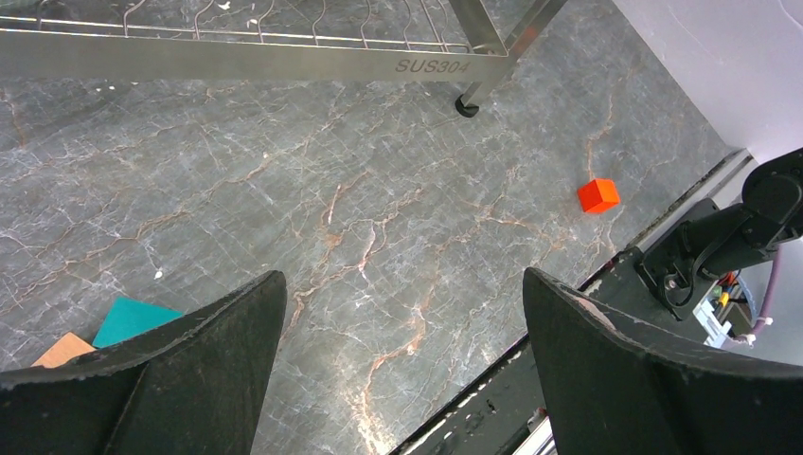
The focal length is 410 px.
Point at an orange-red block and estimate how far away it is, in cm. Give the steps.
Location: (597, 194)
Edge pixels: (593, 180), (603, 211)
Apparent size = √((603 − 593)² + (211 − 180)²) = 33 px
Physical size ≈ 3.2 cm
Depth = focal length × physical size ÷ apparent size = 410 × 3.2 ÷ 33 = 39.8 cm
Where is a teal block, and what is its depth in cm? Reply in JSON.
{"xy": [134, 317], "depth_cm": 19.9}
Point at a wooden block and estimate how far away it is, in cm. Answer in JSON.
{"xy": [71, 346], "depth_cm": 18.6}
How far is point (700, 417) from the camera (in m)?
0.059
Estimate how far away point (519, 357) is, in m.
0.310
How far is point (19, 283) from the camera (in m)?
0.206
